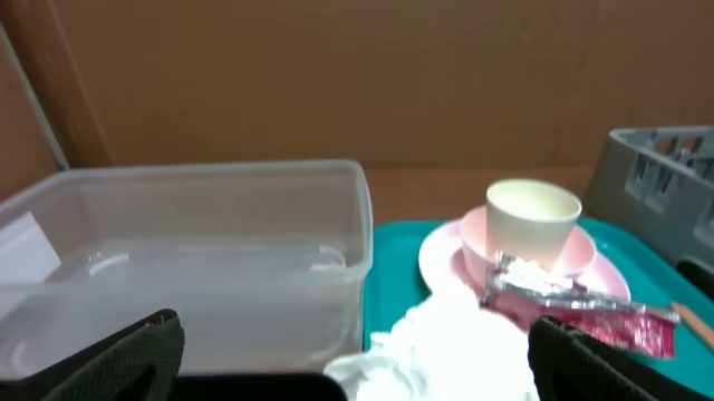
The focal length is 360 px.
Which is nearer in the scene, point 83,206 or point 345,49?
point 83,206

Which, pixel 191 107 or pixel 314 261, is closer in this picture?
pixel 314 261

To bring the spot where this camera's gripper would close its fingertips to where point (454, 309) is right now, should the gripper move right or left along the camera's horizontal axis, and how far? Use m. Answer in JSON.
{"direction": "right", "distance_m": 0.075}

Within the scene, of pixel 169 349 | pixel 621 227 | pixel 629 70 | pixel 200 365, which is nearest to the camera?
pixel 169 349

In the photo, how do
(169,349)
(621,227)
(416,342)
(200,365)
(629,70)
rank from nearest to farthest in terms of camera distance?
(169,349) → (416,342) → (200,365) → (621,227) → (629,70)

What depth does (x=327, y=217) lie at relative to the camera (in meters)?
0.419

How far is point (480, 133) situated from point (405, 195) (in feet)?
0.590

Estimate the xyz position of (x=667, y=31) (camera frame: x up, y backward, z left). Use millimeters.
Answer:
(245, -516, -445)

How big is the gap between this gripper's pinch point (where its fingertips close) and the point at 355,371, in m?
0.168

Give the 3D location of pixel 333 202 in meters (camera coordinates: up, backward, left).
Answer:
(0.000, -0.409, 0.028)

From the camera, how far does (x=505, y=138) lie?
601 millimetres

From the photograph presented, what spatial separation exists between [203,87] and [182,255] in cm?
30.7

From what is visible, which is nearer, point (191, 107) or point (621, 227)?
point (621, 227)

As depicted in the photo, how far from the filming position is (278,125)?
0.609 metres

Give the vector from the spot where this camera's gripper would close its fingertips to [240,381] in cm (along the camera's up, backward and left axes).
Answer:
(-8.2, -13.5, 7.4)

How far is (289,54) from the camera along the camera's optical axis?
553 millimetres

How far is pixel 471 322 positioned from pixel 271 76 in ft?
1.545

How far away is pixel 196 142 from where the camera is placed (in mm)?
633

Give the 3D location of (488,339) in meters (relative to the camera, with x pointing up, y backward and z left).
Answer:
(-0.100, -0.262, -0.094)

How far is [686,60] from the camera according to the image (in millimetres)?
534

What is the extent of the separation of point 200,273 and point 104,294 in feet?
0.508

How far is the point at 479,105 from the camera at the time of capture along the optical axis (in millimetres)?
576

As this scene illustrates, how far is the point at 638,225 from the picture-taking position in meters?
0.404

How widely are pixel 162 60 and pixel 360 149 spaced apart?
346 millimetres

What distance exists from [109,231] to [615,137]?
604 millimetres

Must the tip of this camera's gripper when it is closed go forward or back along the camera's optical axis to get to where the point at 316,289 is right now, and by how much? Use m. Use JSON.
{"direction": "forward", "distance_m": 0.140}

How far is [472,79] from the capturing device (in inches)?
21.95
